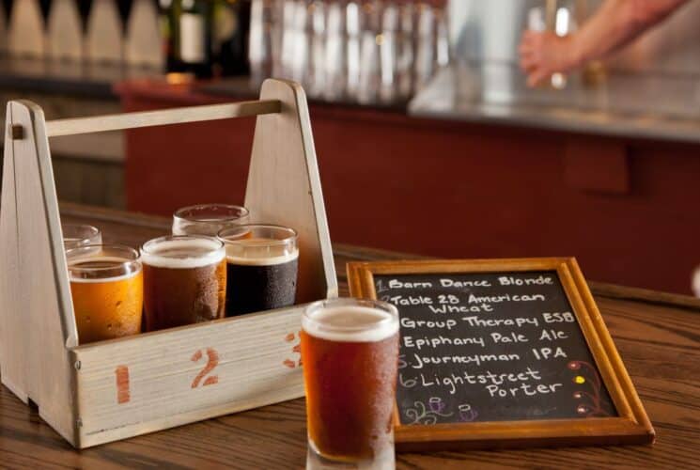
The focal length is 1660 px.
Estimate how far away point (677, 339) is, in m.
1.383
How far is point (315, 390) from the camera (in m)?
1.113
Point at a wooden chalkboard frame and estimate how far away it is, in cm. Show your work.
Location: (527, 430)
Edges: (347, 269), (654, 435)
Size in pixels = sqrt((654 - 347)^2 + (435 - 269)^2) = 349 px
True size ≈ 25.0 cm
Depth = focal length * true size / size in pixels = 1660 * 25.0 / 349 = 118.9 cm
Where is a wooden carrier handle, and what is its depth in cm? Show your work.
Location: (161, 117)
Edges: (46, 130), (281, 105)
Size in pixels = sqrt((281 - 46)^2 + (130 - 105)^2) = 236 px
True size ≈ 17.6 cm
Depth = focal length * true size / size in pixels = 1660 * 17.6 / 236 = 123.8 cm
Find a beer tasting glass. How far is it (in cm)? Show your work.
Location: (105, 290)
Edges: (101, 244), (110, 338)
Size in pixels = sqrt((110 - 101)^2 + (338 - 244)^2) = 94 px
True size ≈ 6.7 cm
Depth = focal length * true size / size in pixels = 1660 * 6.7 / 94 = 118.3 cm
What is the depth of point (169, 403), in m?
1.193
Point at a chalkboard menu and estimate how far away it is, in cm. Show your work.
Location: (503, 354)
Edges: (350, 289), (652, 430)
Size in pixels = sqrt((652 - 350)^2 + (430 - 289)^2) = 333 px
True size ≈ 25.6 cm
Depth = focal length * true size / size in pixels = 1660 * 25.6 / 333 = 127.6 cm
